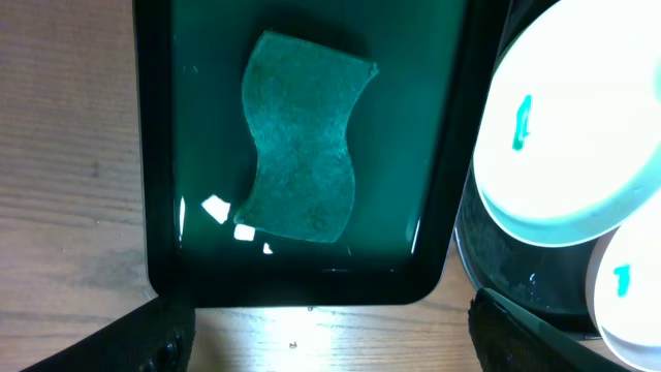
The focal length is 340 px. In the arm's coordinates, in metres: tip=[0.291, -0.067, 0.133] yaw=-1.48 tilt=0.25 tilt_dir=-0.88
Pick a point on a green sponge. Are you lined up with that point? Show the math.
Green sponge: pixel (301, 150)
Where the gripper would land: (292, 185)
Gap right in the image ≈ 0.005 m
Gap up in the image ≈ 0.021 m
Image right, in the arm's axes = (cos(yaw), sin(yaw)) = (cos(-1.48), sin(-1.48)) = (0.091, -0.996)
Image up, in the arm's axes = (-sin(yaw), cos(yaw)) = (0.996, 0.091)
Move = gap right × image right + gap up × image up = 0.005 × (0.091, -0.996) + 0.021 × (0.996, 0.091) = (0.021, -0.003) m
Goal = tip + move = (0.291, -0.067) + (0.021, -0.003) = (0.312, -0.070) m
Length of the move = √(0.021² + (-0.003)²) = 0.021 m
Lined up (within 0.02 m)? 0.021 ≥ 0.02, so no
